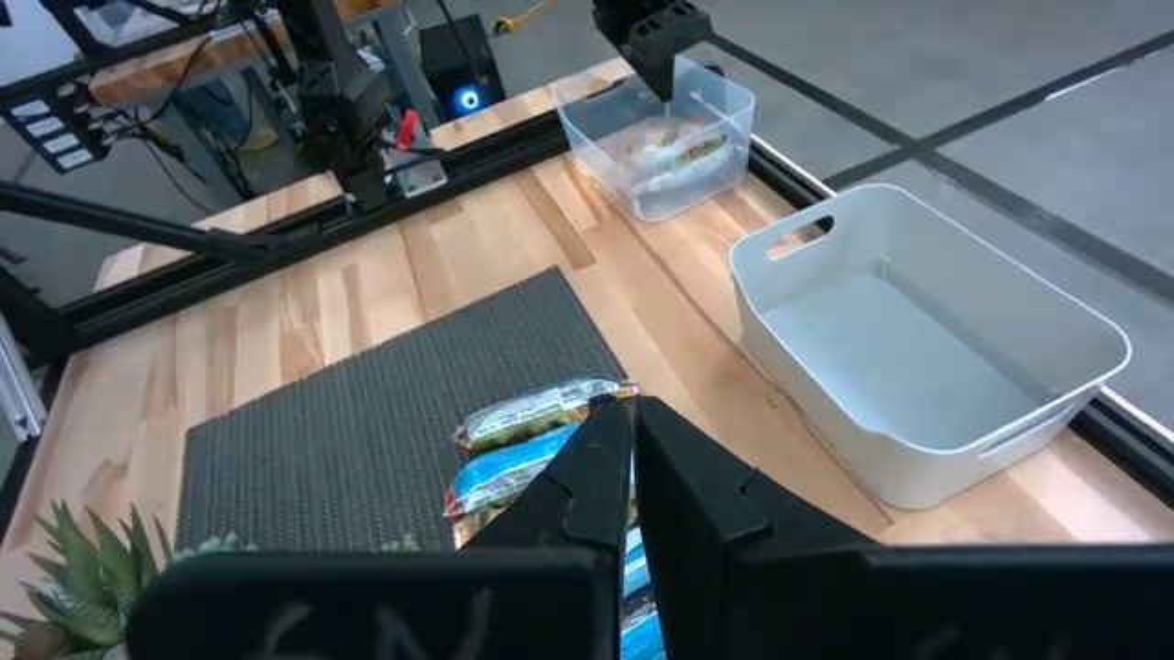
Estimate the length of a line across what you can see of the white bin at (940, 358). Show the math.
Physical size ≈ 15.4 cm
Opposite edges: (811, 418), (993, 248)
Apparent size = √((993 - 811)² + (418 - 248)²) = 249 px
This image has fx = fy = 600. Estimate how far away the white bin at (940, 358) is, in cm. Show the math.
Depth = focal length × physical size / apparent size = 600 × 15.4 / 249 = 37.1 cm
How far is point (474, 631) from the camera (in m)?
0.034
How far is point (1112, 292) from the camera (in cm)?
140.6
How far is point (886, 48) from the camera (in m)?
2.411
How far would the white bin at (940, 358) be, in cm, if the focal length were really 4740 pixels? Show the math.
Depth = focal length × physical size / apparent size = 4740 × 15.4 / 249 = 293.2 cm
